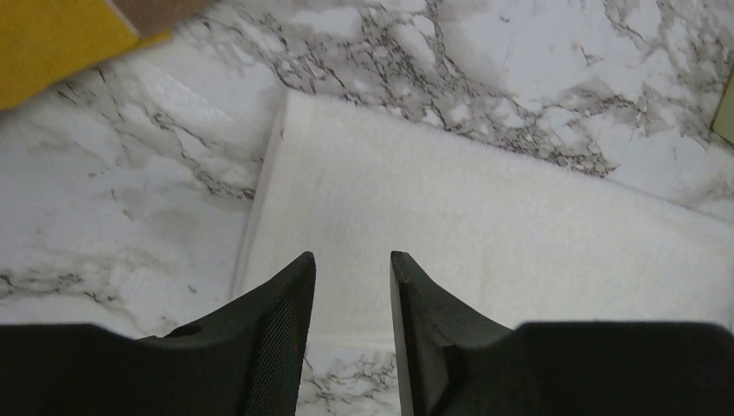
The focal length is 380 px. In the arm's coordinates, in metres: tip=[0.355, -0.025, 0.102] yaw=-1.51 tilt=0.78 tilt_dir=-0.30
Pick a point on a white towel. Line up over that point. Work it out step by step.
White towel: at (546, 243)
Where the gripper would land: (308, 219)
Gap right in the picture ≈ 0.195 m
Gap up in the picture ≈ -0.033 m
Picture right, in the arm's axes = (cos(yaw), sin(yaw)) = (cos(-1.51), sin(-1.51)) = (0.061, -0.998)
Picture up, in the arm's axes = (-sin(yaw), cos(yaw)) = (0.998, 0.061)
Move = gap right × picture right + gap up × picture up = 0.195 × (0.061, -0.998) + (-0.033) × (0.998, 0.061) = (-0.021, -0.197) m
Target = tip + move = (0.355, -0.025) + (-0.021, -0.197) = (0.334, -0.222) m
Length of the move = √((-0.021)² + (-0.197)²) = 0.198 m
Lined up before the move (within 0.02 m)? 0.198 ≥ 0.02, so no
